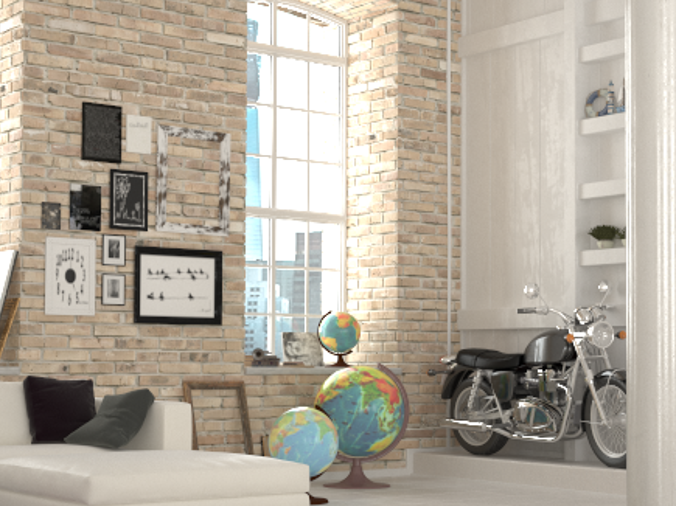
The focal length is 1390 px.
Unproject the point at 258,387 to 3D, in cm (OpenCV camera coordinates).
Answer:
(-58, 98, 1005)

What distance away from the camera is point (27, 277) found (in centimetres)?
900

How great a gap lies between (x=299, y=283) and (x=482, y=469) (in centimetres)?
216

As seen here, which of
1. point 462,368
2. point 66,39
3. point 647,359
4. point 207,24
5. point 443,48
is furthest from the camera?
point 443,48

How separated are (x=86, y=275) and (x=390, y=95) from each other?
10.3ft

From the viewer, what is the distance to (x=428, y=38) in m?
11.3

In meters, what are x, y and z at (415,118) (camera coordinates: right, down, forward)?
(0.62, -1.07, 11.14)

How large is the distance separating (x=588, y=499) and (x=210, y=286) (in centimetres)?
300

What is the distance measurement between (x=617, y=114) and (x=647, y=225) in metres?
4.53

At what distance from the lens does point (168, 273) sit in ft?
31.6

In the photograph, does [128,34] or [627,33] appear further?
[128,34]

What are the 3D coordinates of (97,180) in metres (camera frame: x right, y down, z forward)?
(-1.63, -0.49, 9.36)

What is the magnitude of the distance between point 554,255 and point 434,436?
177 centimetres

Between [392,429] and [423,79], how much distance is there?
9.98 feet

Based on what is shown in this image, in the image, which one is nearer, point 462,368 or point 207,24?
point 207,24

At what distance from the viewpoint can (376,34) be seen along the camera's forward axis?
11.3 meters

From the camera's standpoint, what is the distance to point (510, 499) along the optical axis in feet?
29.6

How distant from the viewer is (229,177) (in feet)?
32.7

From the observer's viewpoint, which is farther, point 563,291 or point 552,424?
point 563,291

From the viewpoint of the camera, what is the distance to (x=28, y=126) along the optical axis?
29.8 ft

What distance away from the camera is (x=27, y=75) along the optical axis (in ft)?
29.8

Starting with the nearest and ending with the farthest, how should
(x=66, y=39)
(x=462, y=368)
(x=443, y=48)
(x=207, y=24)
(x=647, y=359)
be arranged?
(x=647, y=359) < (x=66, y=39) < (x=207, y=24) < (x=462, y=368) < (x=443, y=48)

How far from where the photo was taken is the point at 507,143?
11.0 metres
